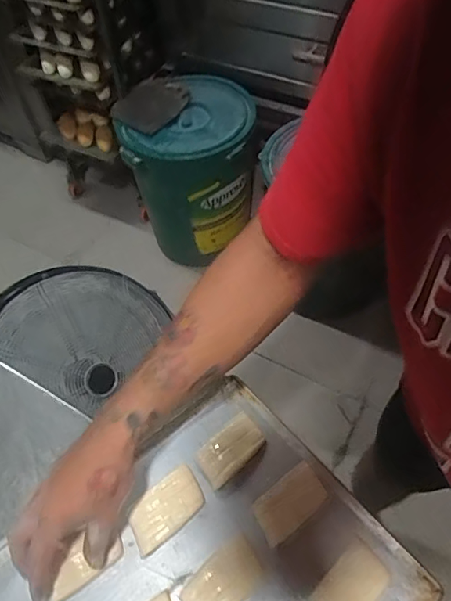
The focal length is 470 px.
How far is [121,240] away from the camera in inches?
74.05

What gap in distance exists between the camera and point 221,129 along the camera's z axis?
4.615ft

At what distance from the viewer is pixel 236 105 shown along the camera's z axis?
1447 mm

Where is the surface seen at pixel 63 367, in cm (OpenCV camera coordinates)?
(-39.0, 16.1, 112.1)

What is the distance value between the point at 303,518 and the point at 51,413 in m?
0.341

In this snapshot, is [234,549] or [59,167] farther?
[59,167]

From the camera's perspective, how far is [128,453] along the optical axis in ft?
1.409

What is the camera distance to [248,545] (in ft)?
1.638

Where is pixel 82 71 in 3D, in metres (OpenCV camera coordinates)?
(-0.410, -0.657, 1.340)

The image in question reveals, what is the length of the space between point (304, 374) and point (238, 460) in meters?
0.941

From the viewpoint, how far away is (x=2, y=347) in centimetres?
104.4

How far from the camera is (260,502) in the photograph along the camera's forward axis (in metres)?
0.522

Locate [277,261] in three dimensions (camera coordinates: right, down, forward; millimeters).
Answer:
(50, -37, 449)

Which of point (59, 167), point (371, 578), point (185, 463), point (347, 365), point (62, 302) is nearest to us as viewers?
point (371, 578)

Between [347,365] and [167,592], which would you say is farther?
[347,365]

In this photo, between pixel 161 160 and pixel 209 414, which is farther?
pixel 161 160

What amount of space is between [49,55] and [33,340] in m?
0.904

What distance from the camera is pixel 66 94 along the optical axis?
5.069 feet

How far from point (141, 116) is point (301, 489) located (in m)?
1.225

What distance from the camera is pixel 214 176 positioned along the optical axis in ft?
4.680

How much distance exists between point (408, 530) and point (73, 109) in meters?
1.661

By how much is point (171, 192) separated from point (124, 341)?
0.494 meters

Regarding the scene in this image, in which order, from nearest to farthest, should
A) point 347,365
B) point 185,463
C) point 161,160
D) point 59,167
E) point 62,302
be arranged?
point 185,463, point 62,302, point 161,160, point 347,365, point 59,167
